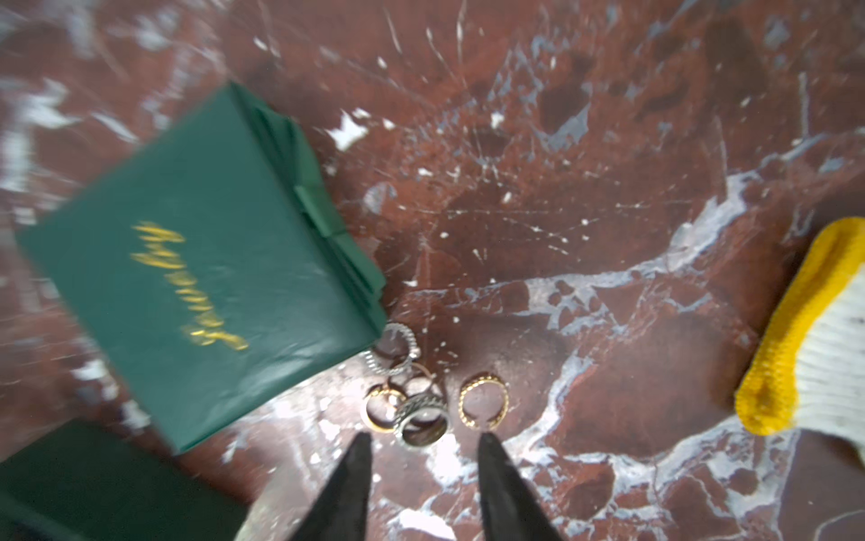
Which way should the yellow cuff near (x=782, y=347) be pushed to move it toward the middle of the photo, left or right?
Left

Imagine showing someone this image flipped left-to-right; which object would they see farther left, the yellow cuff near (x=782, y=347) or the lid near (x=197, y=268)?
The yellow cuff

